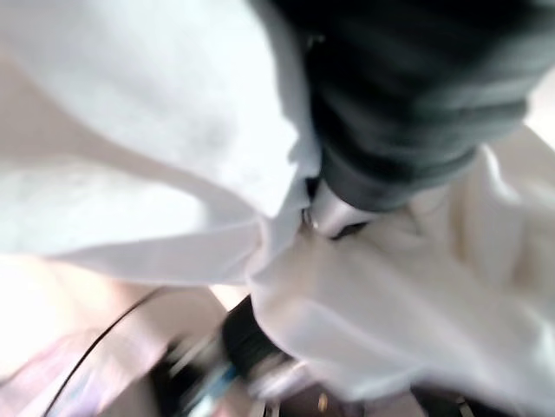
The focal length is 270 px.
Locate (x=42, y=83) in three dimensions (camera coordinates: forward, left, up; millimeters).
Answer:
(61, 55, 32)

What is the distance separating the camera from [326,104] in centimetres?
7.2

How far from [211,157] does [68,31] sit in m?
0.044

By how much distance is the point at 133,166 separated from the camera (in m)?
0.078

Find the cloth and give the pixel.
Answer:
[415, 295]

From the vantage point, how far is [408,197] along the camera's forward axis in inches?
3.38

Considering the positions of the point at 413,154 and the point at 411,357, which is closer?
the point at 413,154

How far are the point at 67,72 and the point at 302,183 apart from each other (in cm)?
6.7

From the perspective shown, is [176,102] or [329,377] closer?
[176,102]

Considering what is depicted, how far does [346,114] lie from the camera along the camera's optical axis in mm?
70

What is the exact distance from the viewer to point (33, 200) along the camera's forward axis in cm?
6.7

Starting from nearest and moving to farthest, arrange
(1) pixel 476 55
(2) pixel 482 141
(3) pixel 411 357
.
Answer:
1. (1) pixel 476 55
2. (2) pixel 482 141
3. (3) pixel 411 357

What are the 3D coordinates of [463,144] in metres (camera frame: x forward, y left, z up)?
(0.068, -0.045, 0.020)

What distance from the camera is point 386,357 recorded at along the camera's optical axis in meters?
0.101

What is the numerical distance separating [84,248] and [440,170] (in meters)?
0.112

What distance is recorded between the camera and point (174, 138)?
0.070 meters

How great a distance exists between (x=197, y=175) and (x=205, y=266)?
40 millimetres

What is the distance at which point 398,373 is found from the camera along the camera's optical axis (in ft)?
0.348
